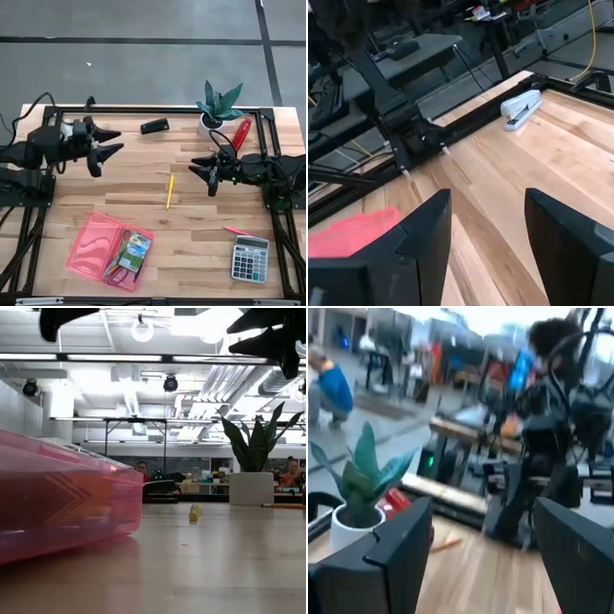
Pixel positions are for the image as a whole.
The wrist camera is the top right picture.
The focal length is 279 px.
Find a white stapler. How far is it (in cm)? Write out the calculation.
Location: (521, 107)
Edge pixels: (517, 96), (526, 118)
Apparent size = √((526 - 517)² + (118 - 96)²) = 24 px
Physical size ≈ 5.5 cm
Distance = focal length · physical size / apparent size = 279 · 5.5 / 24 = 63.9 cm
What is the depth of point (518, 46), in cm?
357.6
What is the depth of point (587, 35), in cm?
339.7
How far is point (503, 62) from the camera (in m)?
2.95
